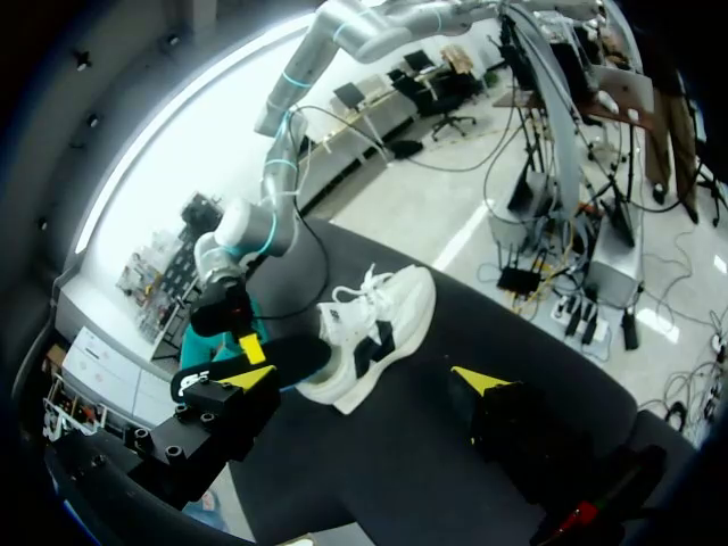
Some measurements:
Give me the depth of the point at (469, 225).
1.48 m.
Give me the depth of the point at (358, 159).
3.39 m.
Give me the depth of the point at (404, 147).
2.63 m.
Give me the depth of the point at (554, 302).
0.78 m.
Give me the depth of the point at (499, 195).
1.49 m.
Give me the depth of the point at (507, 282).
0.98 m.
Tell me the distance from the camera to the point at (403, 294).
0.38 m.
